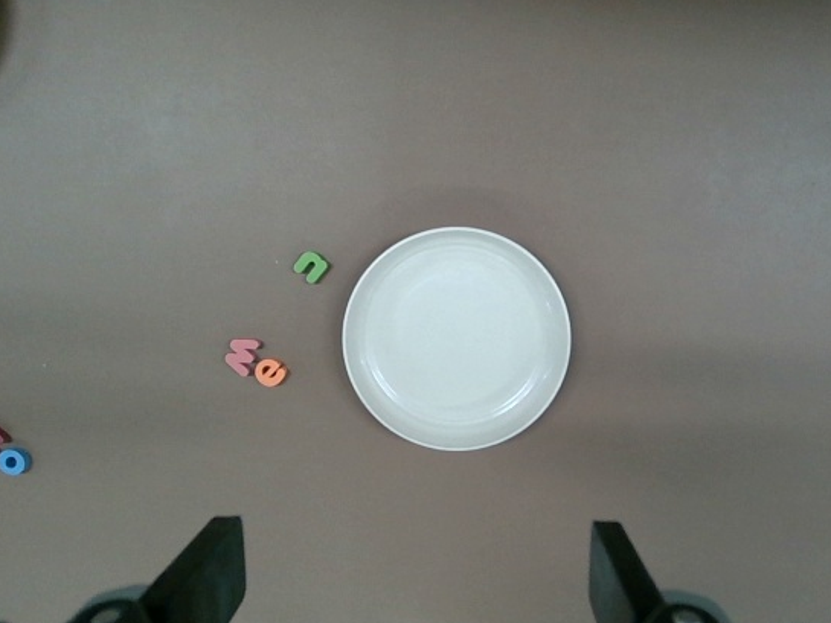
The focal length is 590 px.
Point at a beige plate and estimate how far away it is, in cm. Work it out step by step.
Location: (455, 337)
Edge pixels: (342, 339), (571, 339)
Size in pixels = 571 − 342 = 229 px
Physical size ≈ 20.0 cm
Distance from the camera = focal length × physical size ÷ size in pixels = 590 × 20.0 ÷ 229 = 51.5 cm
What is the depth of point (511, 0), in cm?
49.3
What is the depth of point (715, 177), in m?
0.52
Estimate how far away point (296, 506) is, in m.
0.56
